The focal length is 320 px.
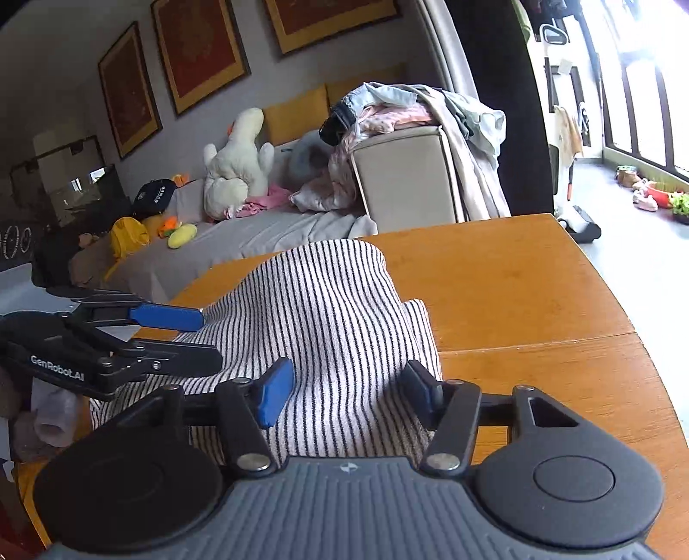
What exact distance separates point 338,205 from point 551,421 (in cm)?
91.8

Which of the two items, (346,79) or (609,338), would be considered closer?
(609,338)

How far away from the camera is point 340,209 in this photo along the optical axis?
37.08 inches

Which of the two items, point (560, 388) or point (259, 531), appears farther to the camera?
point (560, 388)

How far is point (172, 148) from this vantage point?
1918 mm

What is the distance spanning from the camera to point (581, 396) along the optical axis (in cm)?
14.4

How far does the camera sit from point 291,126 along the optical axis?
1.48m

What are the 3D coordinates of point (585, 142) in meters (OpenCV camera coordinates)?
(2.694, -1.695, 2.602)

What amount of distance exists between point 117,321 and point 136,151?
2714 mm

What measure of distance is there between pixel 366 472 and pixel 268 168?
5.016 ft

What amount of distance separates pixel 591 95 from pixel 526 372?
4070 mm

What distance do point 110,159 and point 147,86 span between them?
0.91 meters

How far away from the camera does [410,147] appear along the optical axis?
27.70 inches

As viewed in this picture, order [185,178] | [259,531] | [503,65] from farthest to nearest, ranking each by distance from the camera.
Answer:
1. [185,178]
2. [503,65]
3. [259,531]

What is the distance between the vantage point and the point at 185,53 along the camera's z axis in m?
1.49

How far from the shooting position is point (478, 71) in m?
0.89

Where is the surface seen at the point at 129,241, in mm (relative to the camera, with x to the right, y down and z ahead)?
(-1381, -319, 1673)

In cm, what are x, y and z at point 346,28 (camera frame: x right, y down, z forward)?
(-1.1, -131.7, 120.9)

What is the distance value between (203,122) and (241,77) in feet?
1.38

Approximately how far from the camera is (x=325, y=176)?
119.0cm

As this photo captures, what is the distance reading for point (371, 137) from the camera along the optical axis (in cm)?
79.0

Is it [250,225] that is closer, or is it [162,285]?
[250,225]

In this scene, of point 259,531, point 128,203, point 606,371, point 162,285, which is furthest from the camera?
point 128,203
